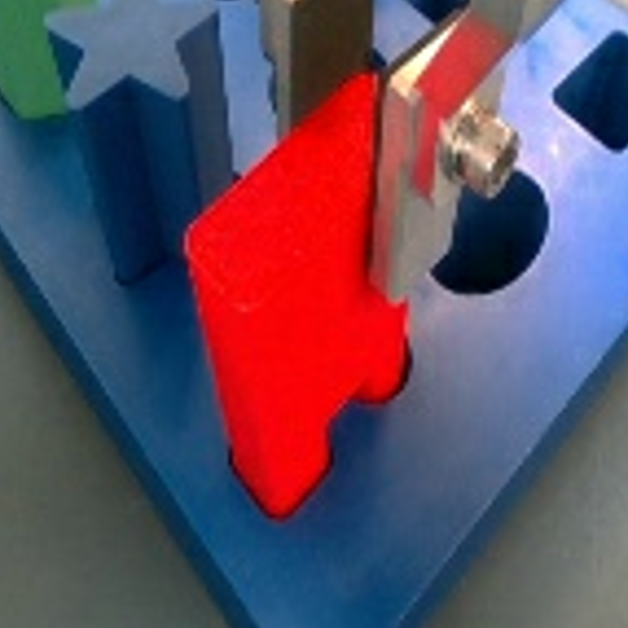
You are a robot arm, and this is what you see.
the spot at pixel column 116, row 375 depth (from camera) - 189 mm.
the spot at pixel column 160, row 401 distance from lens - 185 mm.
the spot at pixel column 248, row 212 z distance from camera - 140 mm.
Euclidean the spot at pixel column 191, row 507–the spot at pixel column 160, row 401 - 25 mm.
